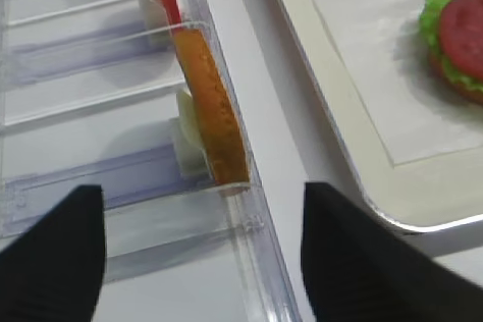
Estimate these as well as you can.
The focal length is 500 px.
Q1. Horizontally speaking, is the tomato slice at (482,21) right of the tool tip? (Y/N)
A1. Y

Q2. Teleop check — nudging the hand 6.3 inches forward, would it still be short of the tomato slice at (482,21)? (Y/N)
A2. Y

